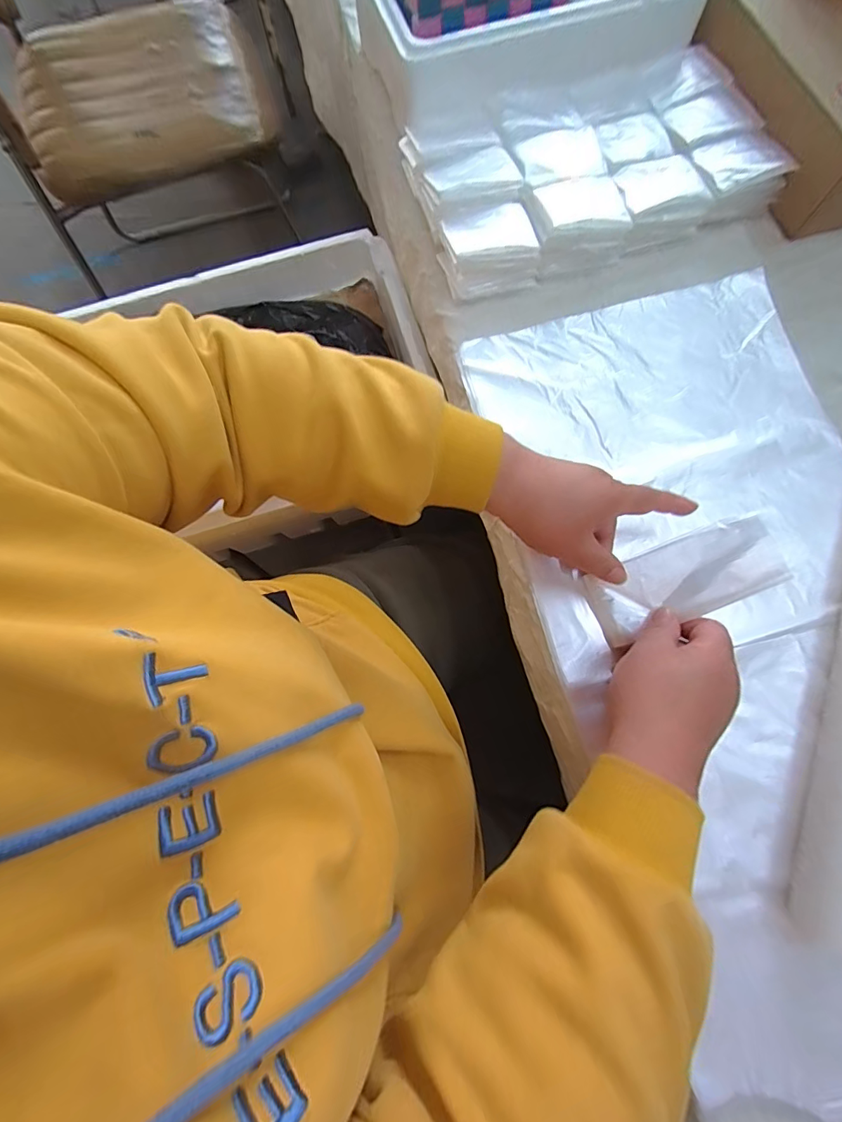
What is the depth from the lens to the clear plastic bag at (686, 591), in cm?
34.1
